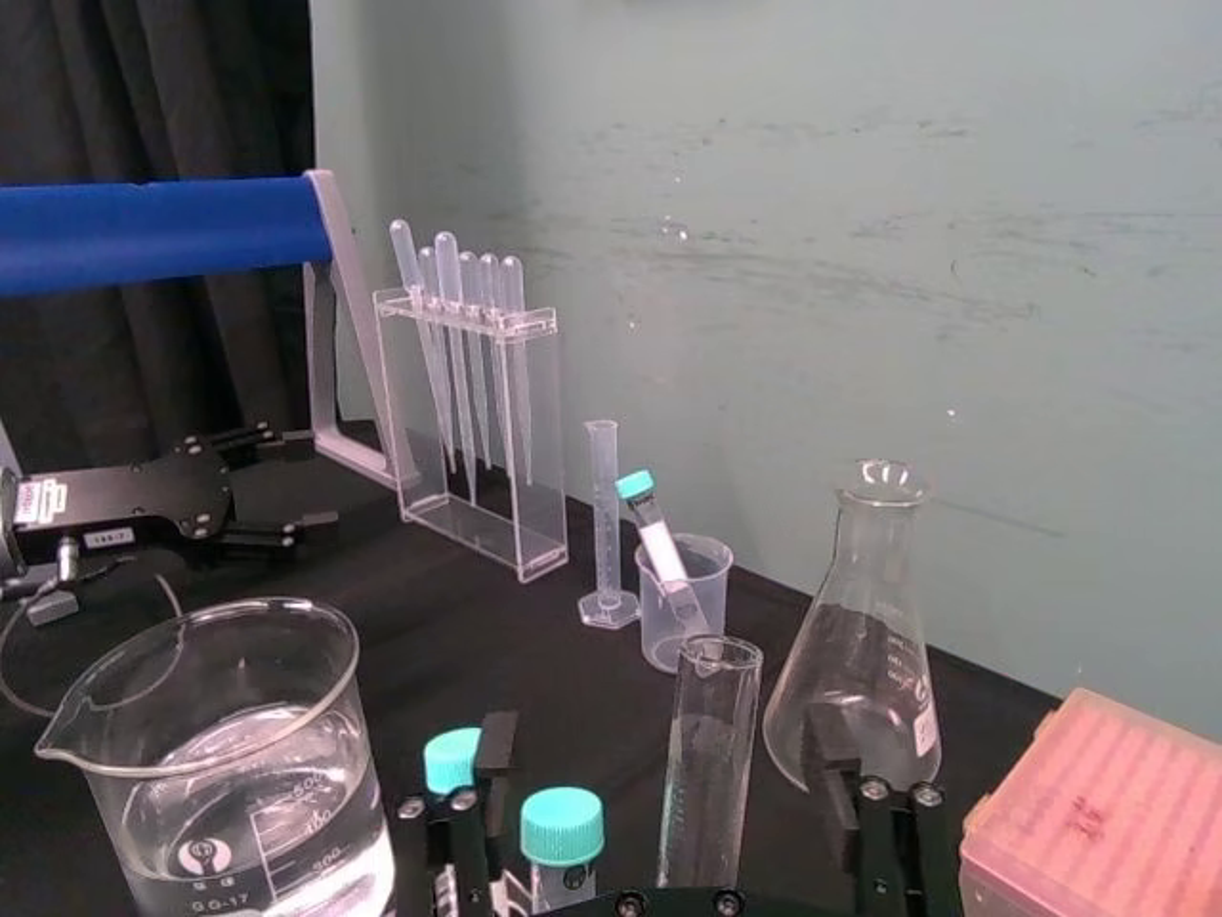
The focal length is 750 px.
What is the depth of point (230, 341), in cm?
91.1
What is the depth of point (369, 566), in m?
0.563
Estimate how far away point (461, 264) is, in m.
0.515
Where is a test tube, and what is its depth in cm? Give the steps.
Pixel: (711, 747)
Endpoints: (669, 758), (749, 767)
Apparent span = √((749 - 669)² + (767 - 758)²) = 81 px
Real span ≈ 1.7 cm
Depth = focal length × real span / apparent span = 750 × 1.7 / 81 = 15.7 cm
